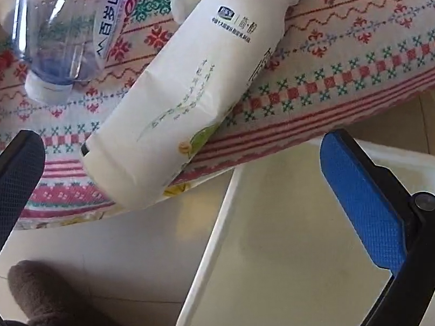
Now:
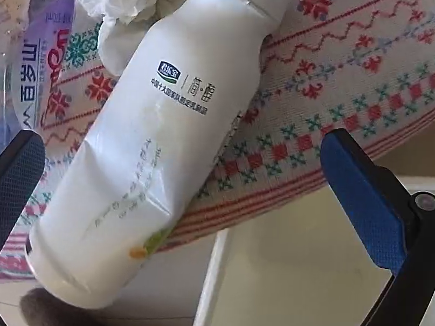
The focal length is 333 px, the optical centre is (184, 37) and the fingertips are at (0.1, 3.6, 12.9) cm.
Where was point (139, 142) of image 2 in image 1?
[196, 62]
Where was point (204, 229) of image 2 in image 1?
[228, 154]
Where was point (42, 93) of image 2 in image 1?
[115, 32]
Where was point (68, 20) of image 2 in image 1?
out of view
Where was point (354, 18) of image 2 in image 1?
[354, 5]
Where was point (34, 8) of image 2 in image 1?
out of view
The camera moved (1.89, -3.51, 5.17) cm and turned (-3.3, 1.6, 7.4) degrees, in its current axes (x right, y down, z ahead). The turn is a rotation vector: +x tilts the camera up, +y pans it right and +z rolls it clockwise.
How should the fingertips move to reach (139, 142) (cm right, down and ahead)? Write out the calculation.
Same point in image 1: (196, 62)
Lens distortion: small
Corrected for the turn = (196, 62) rotated by (3.3, -1.6, -7.4) degrees = (189, 42)
Disparity in y = 42 - 142 = -100 px
Pixels from centre = 42 - 37 = 5 px
Depth = (focal length * move down - pixels from centre * move ahead) / disparity = (333 * (-3.51) - 5 * 5.17) / (-100) = (-1168.83 - 25.85) / (-100) = -1194.68 / (-100) = 11.9 cm
Right of the camera = (x - centre x) * depth / focal length = (139 - 184) * 11.9 / 333 = -1.6 cm
Down from the camera = (y - centre y) * depth / focal length = (142 - 37) * 11.9 / 333 = 3.8 cm
Offset = (right, down, depth) - fingertips = (-1.6, 3.8, 11.9) - (0.1, 3.6, 12.9) = (-1.7, 0.2, -1.0) cm
Between the fingers? yes
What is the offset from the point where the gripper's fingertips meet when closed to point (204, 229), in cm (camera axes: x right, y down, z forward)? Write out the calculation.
Same point in image 1: (228, 154)
Lens distortion: too large to triangulate
Depth: about 13.7 cm
Right of the camera: about 0.9 cm
Down from the camera: about 9.0 cm
Offset = (right, down, depth) - fingertips = (0.9, 9.0, 13.7) - (0.1, 3.6, 12.9) = (0.8, 5.4, 0.8) cm
Between the fingers? no
